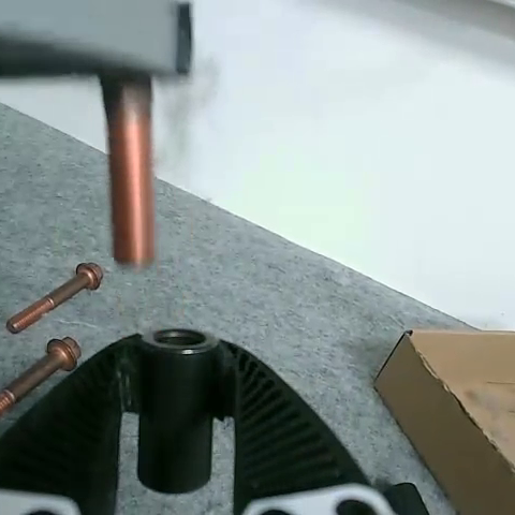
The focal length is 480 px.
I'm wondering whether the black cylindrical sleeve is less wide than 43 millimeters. yes
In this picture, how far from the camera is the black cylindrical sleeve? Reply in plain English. From the look of it, the black cylindrical sleeve is 114 millimeters from the camera.
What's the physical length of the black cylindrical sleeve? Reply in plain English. The longest side of the black cylindrical sleeve is approximately 39 millimeters.
